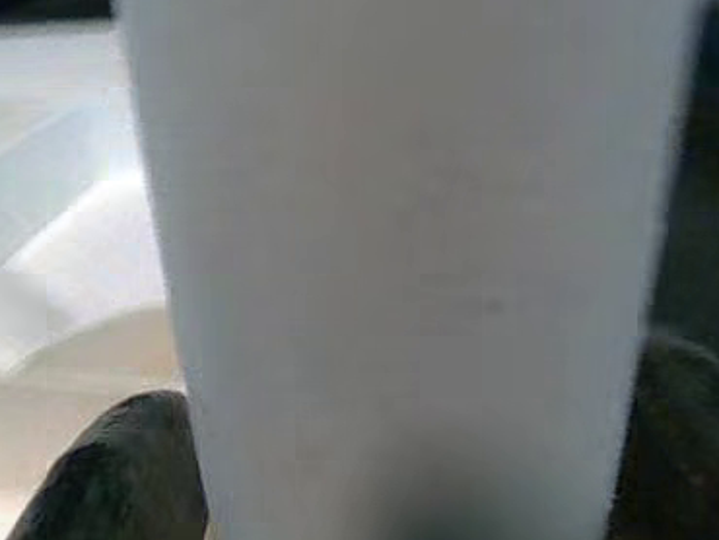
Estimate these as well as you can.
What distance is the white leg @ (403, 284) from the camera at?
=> 50 mm
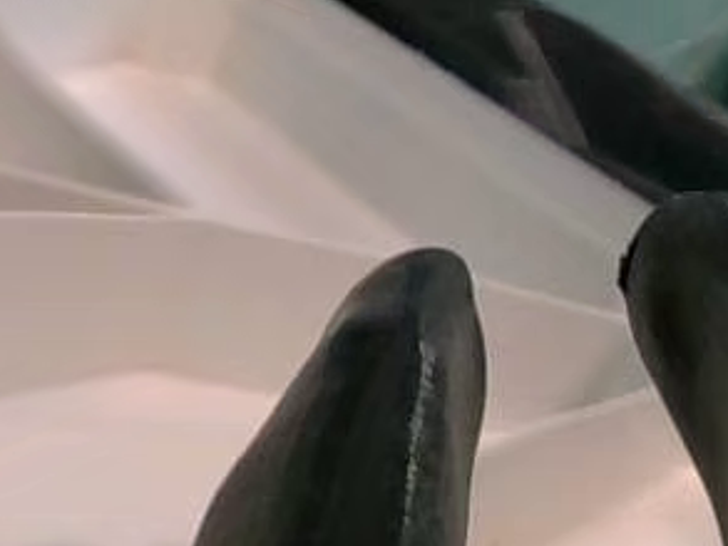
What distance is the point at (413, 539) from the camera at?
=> 63 mm
